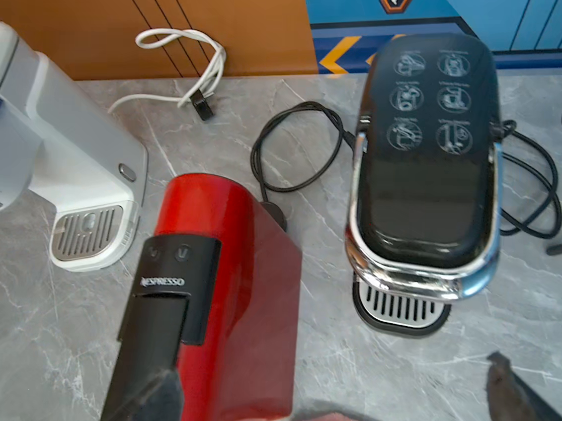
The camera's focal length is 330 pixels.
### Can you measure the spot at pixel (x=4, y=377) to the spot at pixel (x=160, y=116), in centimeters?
approximately 40 centimeters

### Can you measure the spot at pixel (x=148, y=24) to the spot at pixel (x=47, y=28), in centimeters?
approximately 20 centimeters

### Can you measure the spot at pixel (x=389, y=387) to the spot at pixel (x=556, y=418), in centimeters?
approximately 34 centimeters

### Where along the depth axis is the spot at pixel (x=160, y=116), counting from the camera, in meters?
approximately 0.64 meters

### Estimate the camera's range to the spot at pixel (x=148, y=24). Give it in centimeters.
approximately 60 centimeters

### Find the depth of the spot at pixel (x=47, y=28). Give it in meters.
approximately 0.66 meters

